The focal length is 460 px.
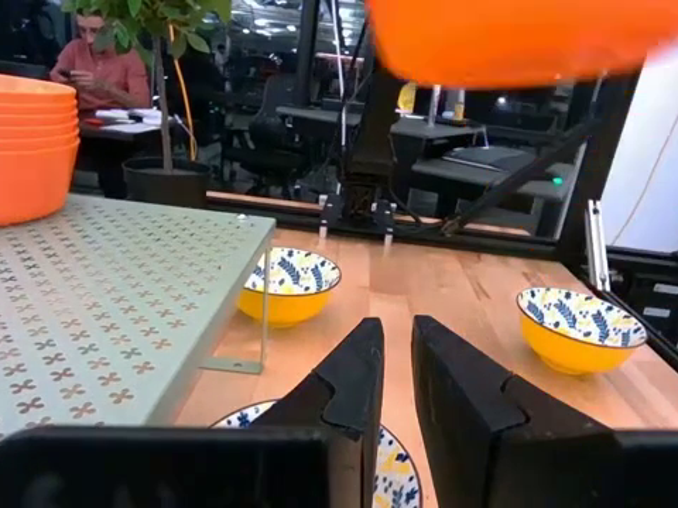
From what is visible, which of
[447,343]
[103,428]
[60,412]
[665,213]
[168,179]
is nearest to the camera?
[103,428]

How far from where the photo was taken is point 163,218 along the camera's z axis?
0.326 metres

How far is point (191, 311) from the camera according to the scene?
0.206 meters

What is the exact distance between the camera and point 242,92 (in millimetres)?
3025

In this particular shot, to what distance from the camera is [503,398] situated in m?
0.065

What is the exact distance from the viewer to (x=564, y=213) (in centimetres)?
72.8

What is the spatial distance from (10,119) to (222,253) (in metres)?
0.140

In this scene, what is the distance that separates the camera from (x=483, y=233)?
0.806 metres

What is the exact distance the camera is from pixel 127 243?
27.5cm

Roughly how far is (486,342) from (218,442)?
49.5 cm

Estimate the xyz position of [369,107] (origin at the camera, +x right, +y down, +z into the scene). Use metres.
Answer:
(0.043, -0.206, 0.645)

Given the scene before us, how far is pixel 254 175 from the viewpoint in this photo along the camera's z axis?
2787 millimetres

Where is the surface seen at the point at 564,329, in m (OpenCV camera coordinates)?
(0.250, 0.084, 0.494)

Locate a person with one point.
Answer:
[100, 76]

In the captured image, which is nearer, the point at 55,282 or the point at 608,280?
the point at 55,282

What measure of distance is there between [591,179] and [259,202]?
0.558m

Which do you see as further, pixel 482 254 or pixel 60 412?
pixel 482 254

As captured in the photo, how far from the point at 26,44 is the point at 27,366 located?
3.605 meters
